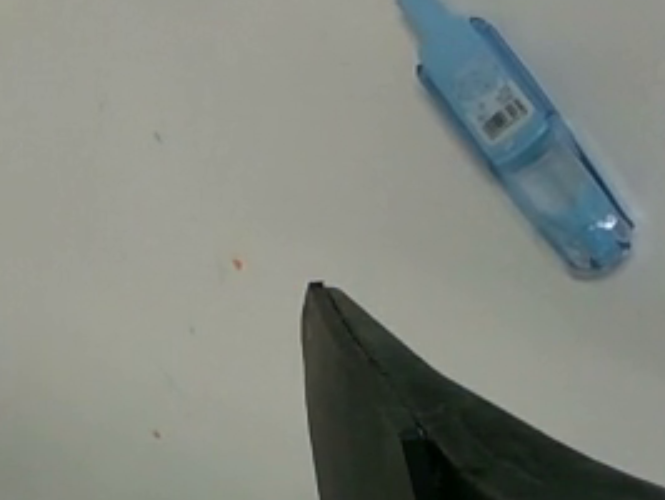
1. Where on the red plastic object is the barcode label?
The object with the barcode is blue, not red.
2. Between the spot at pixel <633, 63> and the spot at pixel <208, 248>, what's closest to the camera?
the spot at pixel <633, 63>
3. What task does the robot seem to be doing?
It may be reaching to pick up the blue plastic object, though the photo alone doesn't make that certain.
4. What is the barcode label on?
The blue plastic object.
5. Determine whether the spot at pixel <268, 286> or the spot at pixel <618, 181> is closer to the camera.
the spot at pixel <618, 181>
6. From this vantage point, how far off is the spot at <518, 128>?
0.292m
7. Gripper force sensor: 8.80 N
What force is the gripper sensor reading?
The gripper force sensor reads 8.80 N.
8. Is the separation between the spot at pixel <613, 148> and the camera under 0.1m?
no
